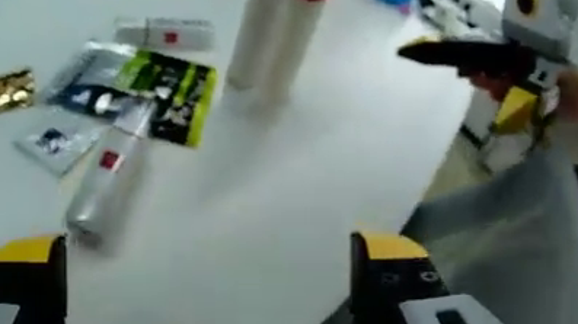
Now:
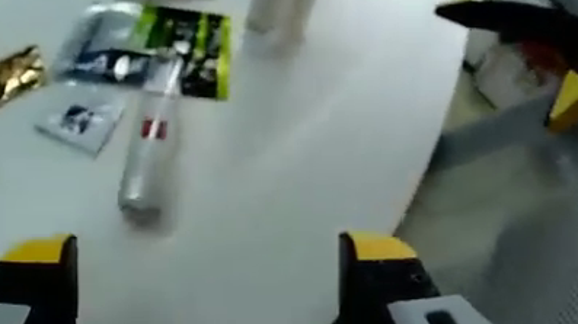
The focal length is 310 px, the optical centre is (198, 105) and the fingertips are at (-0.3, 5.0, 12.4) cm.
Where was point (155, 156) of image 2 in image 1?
[112, 186]
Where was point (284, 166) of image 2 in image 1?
[240, 218]
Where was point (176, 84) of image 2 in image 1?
[146, 126]
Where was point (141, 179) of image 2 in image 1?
[94, 204]
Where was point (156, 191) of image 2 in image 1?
[106, 217]
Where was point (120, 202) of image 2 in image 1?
[68, 221]
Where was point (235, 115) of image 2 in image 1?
[202, 162]
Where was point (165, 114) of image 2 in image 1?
[130, 151]
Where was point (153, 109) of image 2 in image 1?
[120, 145]
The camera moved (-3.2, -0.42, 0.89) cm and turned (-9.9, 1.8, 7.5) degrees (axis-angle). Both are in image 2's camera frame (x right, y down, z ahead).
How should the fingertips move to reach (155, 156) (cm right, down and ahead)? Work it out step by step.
In image 1: (112, 186)
Lens distortion: too large to triangulate
Depth: about 18.3 cm
Right of the camera = (x - centre x) * depth / focal length = (155 - 198) * 18.3 / 310 = -2.5 cm
Down from the camera = (y - centre y) * depth / focal length = (156 - 105) * 18.3 / 310 = 3.0 cm
From the fingertips = (right, down, depth) - fingertips = (-2.5, 3.0, 18.3) - (-0.3, 5.0, 12.4) = (-2.2, -2.0, 5.9) cm
If I closed now, would that point be between the fingertips? no
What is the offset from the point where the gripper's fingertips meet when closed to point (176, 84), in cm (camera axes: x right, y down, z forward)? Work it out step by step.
In image 1: (146, 126)
Lens distortion: small
With the camera's turn undone = (146, 126) rotated by (9.9, -1.8, -7.5) degrees = (136, 80)
Parallax in x = 136 - 176 = -40 px
Pixels from centre = 136 - 198 = -62 px
Depth = (focal length * move right - pixels from centre * move ahead) / parallax = (310 * (-3.2) - (-62) * 0.89) / (-40) = (-992 - (-55.18)) / (-40) = -936.82 / (-40) = 23.4 cm
Right of the camera = (x - centre x) * depth / focal length = (176 - 198) * 23.4 / 310 = -1.7 cm
Down from the camera = (y - centre y) * depth / focal length = (84 - 105) * 23.4 / 310 = -1.6 cm
From the fingertips = (right, down, depth) - fingertips = (-1.7, -1.6, 23.4) - (-0.3, 5.0, 12.4) = (-1.4, -6.6, 11.0) cm
If I closed now, would that point be between the fingertips? no
